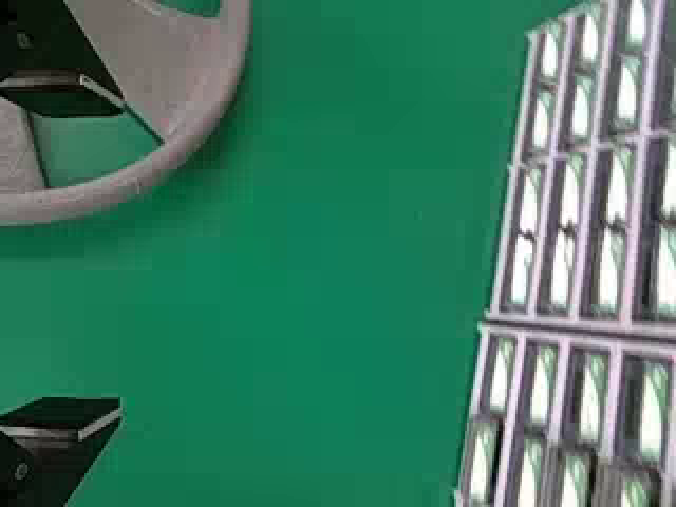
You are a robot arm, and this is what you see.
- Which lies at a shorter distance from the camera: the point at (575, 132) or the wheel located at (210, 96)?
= wheel located at (210, 96)
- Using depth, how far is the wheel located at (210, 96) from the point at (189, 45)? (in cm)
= 5.1
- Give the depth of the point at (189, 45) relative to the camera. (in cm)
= 36.1
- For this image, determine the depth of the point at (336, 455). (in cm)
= 38.6
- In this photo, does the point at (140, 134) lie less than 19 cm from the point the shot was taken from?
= no
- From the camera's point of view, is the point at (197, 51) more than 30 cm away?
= yes
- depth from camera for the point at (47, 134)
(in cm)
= 32.6
